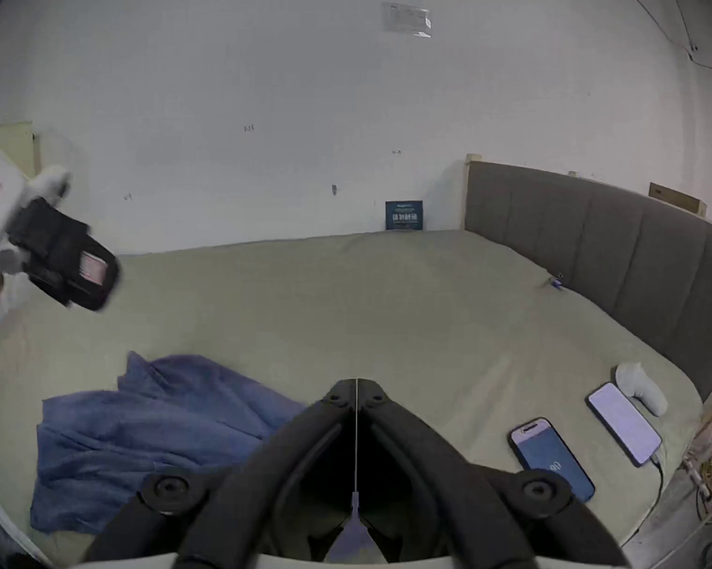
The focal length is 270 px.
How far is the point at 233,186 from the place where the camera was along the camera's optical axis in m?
0.961

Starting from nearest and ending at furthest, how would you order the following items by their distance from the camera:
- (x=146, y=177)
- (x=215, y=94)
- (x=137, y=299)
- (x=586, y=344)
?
1. (x=586, y=344)
2. (x=137, y=299)
3. (x=215, y=94)
4. (x=146, y=177)

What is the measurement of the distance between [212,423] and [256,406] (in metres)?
0.065

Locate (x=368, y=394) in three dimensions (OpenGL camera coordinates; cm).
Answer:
(0.5, -4.2, -9.7)

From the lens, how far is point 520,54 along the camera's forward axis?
82.4 cm

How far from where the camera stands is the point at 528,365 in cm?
37.8

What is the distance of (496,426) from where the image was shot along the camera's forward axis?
0.299m

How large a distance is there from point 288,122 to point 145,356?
0.927 metres

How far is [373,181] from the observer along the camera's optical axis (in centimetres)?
105.5

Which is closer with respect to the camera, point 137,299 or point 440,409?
point 440,409

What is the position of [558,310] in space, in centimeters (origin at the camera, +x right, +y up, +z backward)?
(45.0, -6.6, -47.9)

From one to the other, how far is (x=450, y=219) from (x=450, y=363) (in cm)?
93.7

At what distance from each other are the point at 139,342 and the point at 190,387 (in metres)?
0.248

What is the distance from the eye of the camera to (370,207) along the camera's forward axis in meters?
1.104

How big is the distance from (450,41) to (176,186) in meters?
1.368

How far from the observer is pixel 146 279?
0.725 m

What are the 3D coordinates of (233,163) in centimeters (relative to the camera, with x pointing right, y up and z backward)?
(-49.8, 47.9, -91.9)

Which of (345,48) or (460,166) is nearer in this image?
(345,48)

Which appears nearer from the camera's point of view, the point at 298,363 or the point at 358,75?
the point at 298,363

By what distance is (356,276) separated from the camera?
0.717m

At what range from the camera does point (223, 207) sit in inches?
39.00

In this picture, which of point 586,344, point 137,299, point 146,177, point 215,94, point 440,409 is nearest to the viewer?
point 440,409

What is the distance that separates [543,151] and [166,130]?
1.861 m
